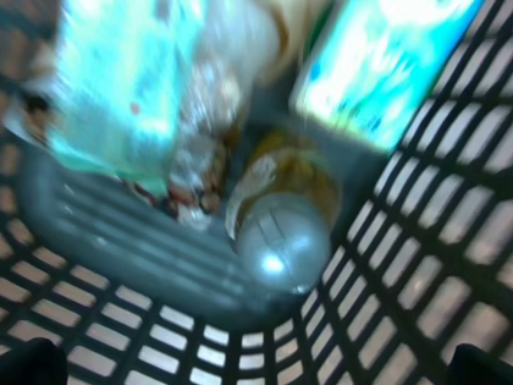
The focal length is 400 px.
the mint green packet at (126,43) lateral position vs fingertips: Left: 2.6 inches
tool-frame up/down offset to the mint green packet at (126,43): Up: 2.5 inches
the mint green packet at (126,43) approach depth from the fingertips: 6.2 inches
